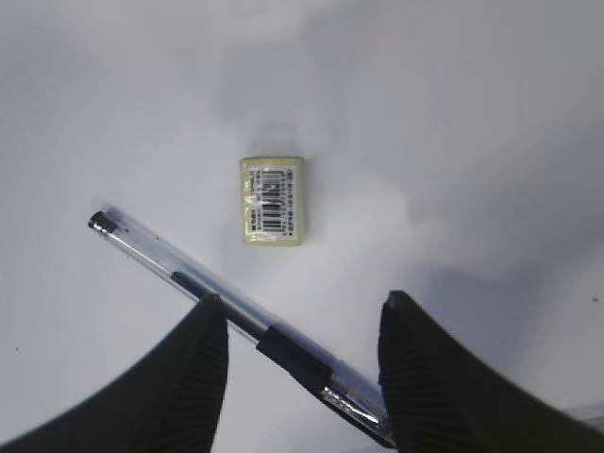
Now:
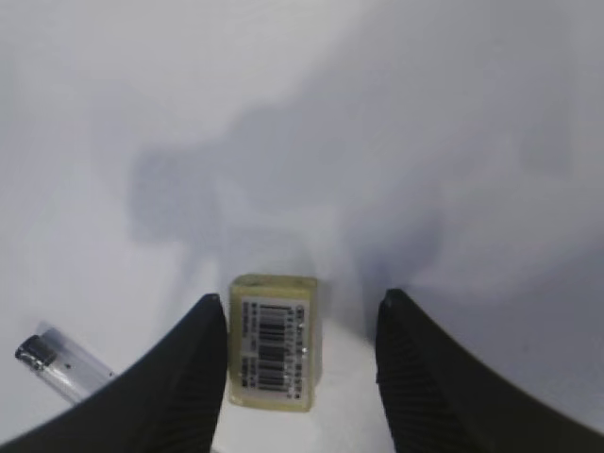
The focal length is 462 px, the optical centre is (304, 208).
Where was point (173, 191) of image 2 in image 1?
[197, 98]
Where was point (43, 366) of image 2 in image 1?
[108, 233]
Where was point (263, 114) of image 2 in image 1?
[261, 37]
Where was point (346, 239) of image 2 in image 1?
[323, 126]
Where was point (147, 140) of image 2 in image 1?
[177, 61]
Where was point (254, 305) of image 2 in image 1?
[257, 171]
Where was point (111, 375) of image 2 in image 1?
[158, 239]
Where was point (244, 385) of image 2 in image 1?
[253, 229]
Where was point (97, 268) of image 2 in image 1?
[144, 160]
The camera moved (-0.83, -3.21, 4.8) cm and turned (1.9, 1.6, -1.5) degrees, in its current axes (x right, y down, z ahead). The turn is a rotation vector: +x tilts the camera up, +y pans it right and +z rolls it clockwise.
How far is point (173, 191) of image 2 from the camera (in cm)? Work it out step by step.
In image 1: (197, 98)
Lens distortion: small
With the camera's turn undone = (197, 98) rotated by (-1.9, -1.6, 1.5) degrees = (187, 110)
Shift in y = 110 - 191 = -81 px
Pixels from centre = 110 - 208 = -98 px
Depth = (focal length * move down - pixels from centre * move ahead) / shift = (462 * (-3.21) - (-98) * 4.8) / (-81) = (-1483.02 - (-470.4)) / (-81) = -1012.62 / (-81) = 12.5 cm
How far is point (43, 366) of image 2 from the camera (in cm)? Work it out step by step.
In image 1: (108, 233)
Lens distortion: small
With the camera's turn undone = (108, 233) rotated by (-1.9, -1.6, 1.5) degrees = (91, 243)
Shift in y = 243 - 366 = -123 px
Pixels from centre = 243 - 208 = 35 px
Depth = (focal length * move down - pixels from centre * move ahead) / shift = (462 * (-3.21) - 35 * 4.8) / (-123) = (-1483.02 - 168) / (-123) = -1651.02 / (-123) = 13.4 cm
